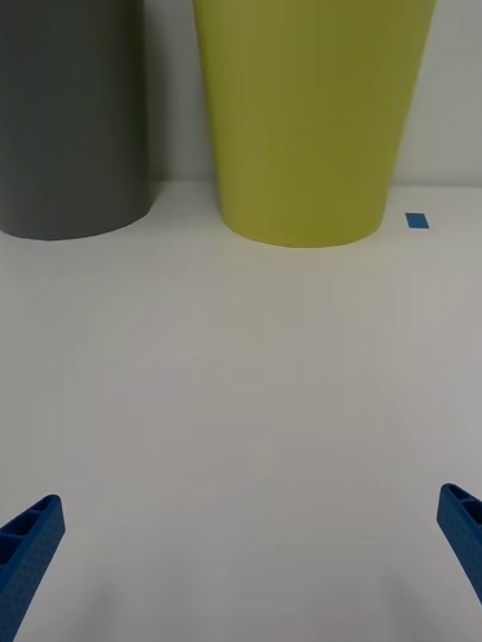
Input: What is the true 3D distance from the spot at pixel x=366, y=54 to the spot at pixel x=101, y=565? (in centimetres)
Output: 35.2cm.
Input: Measure how far the spot at pixel x=48, y=302 and the spot at pixel x=74, y=278 are from each other. (in centimetres)
Output: 4.0cm.
Input: How far do you reckon the spot at pixel x=184, y=199 is from the spot at pixel x=44, y=169? (in centimetres)
Output: 16.3cm.
Input: the depth at the spot at pixel x=44, y=169? (in centimetres)
Output: 43.2cm.
Input: please estimate depth for the spot at pixel x=184, y=199
(in centimetres)
Output: 56.0cm.
Input: Depth of the spot at pixel x=48, y=302 from the viewer? (in centimetres)
Output: 37.8cm.
